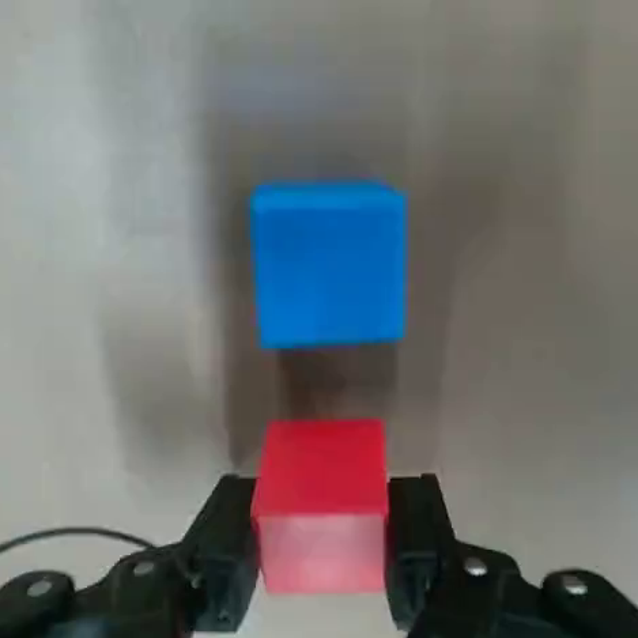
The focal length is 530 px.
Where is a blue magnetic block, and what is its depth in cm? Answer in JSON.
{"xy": [329, 245], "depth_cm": 12.2}
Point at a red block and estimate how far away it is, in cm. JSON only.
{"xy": [321, 502], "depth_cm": 12.2}
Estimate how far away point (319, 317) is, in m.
0.128
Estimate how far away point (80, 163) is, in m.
0.139
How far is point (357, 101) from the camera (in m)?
0.144
